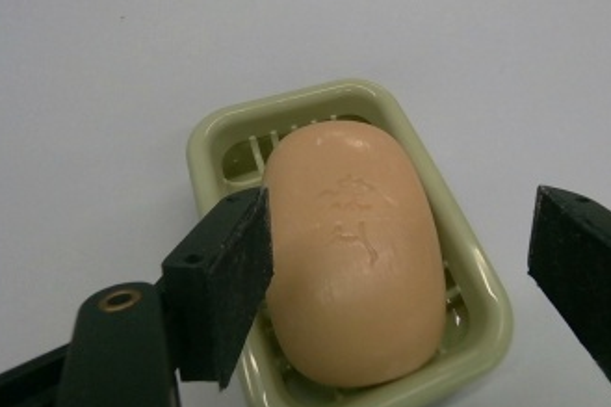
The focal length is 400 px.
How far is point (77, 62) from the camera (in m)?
0.201
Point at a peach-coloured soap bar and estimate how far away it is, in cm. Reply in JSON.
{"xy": [357, 288], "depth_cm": 11.0}
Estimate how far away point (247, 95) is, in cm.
19.9
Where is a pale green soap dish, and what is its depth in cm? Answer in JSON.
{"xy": [236, 136], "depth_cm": 15.7}
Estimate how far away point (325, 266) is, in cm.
11.3
